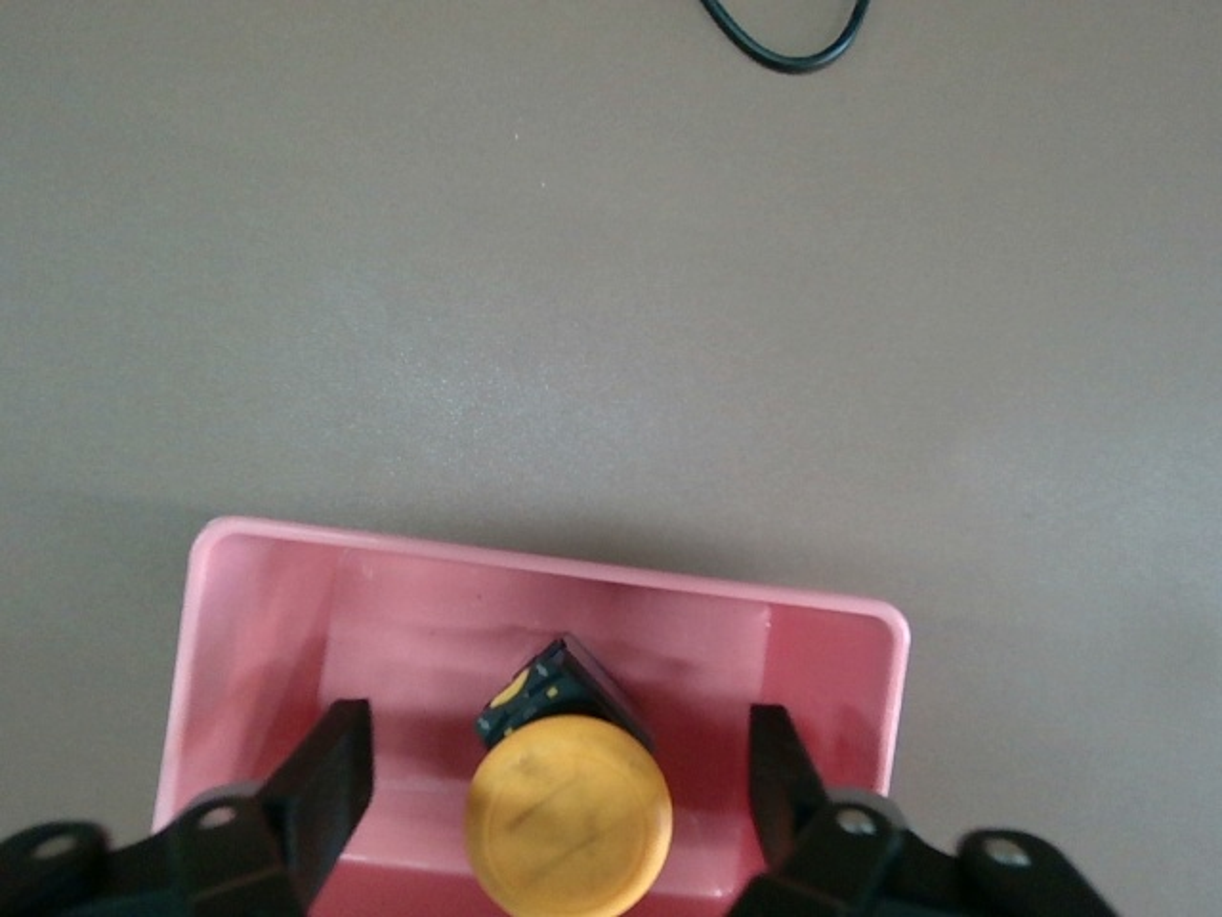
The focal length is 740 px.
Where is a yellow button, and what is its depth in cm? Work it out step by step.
Position in the image: (566, 801)
Opposite edges: (466, 816), (671, 816)
Span in pixels = 671 - 466 = 205 px
Physical span ~ 3.8 cm
Depth = focal length * physical span / span in pixels = 740 * 3.8 / 205 = 13.7 cm
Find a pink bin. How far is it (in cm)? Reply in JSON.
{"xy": [302, 616], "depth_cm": 19.1}
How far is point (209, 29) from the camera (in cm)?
21.2
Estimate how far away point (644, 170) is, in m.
0.22
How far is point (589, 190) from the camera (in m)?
0.22
